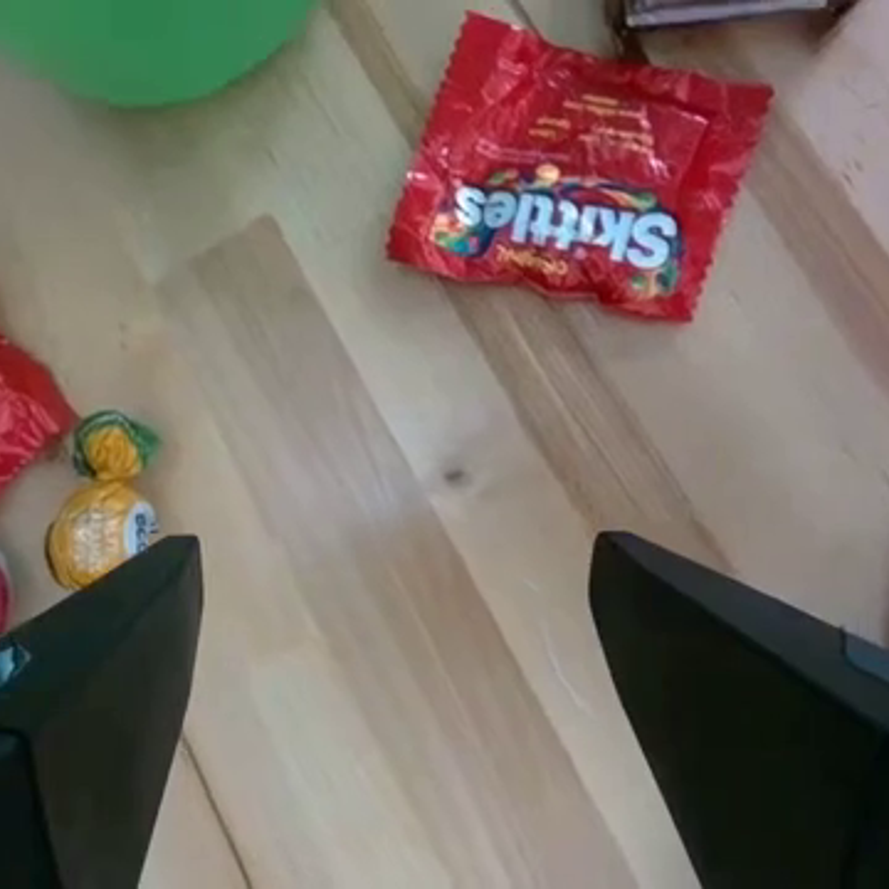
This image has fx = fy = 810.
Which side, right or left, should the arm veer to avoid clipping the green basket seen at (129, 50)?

right

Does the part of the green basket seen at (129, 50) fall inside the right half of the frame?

no

